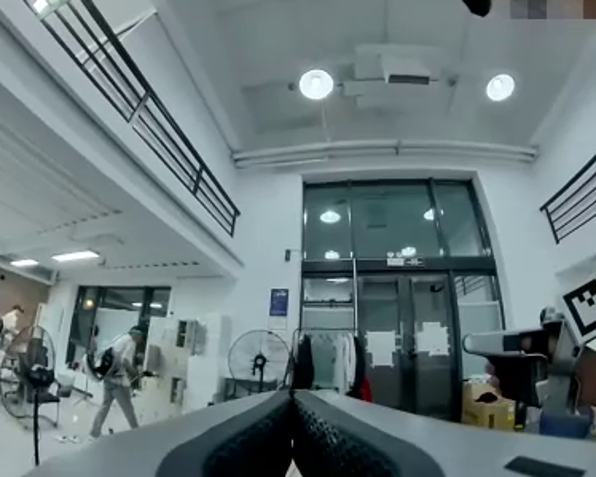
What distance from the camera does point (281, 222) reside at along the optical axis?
4683 millimetres

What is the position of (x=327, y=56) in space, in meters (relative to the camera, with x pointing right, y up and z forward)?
(0.554, 3.368, 3.982)

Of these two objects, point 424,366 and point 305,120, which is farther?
point 305,120

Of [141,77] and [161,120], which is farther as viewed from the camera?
[161,120]

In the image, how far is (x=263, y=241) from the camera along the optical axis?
178.24 inches

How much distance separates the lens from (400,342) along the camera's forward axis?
12.206 feet

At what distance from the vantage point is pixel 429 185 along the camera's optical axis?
5.043 meters

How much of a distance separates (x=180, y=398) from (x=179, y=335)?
3.301 feet

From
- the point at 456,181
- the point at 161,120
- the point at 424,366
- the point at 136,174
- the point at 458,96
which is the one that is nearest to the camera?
the point at 136,174

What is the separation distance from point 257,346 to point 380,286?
246.1cm

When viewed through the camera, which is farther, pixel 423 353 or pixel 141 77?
pixel 423 353

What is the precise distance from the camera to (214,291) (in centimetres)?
420.8

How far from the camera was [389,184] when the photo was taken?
5239 mm

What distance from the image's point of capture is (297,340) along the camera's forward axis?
363.7 cm

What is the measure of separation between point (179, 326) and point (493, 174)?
701.8 centimetres

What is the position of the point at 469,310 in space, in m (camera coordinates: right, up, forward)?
(3.178, -1.230, 3.778)

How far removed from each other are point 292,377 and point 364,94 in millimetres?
5037

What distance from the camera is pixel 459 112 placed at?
4475mm

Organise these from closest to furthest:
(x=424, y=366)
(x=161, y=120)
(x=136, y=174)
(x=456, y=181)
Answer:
(x=136, y=174), (x=161, y=120), (x=424, y=366), (x=456, y=181)

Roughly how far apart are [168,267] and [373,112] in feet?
17.658

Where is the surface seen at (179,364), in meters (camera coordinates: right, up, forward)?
(-1.900, -1.969, 3.230)

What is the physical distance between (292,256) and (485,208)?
163.73 inches

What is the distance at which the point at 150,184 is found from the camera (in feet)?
7.261
